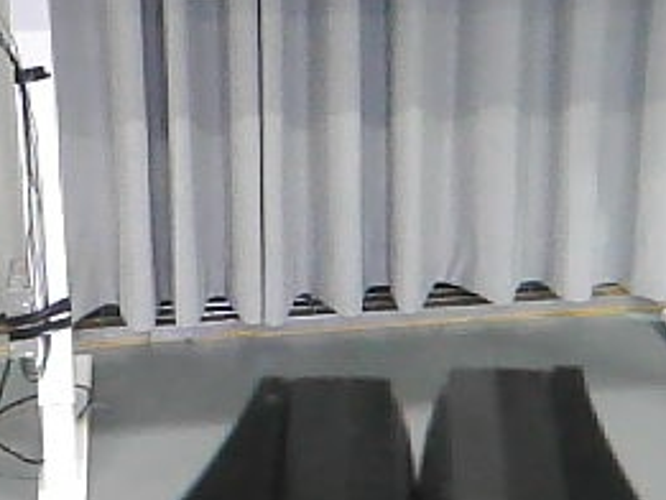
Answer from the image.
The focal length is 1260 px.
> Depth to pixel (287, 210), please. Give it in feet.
7.0 feet
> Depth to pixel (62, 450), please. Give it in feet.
5.7 feet
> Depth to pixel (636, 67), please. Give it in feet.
7.0 feet
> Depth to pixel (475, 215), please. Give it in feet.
7.2 feet
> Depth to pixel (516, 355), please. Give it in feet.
6.9 feet
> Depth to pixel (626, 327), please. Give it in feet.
7.3 feet
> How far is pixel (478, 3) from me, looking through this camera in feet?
6.6 feet
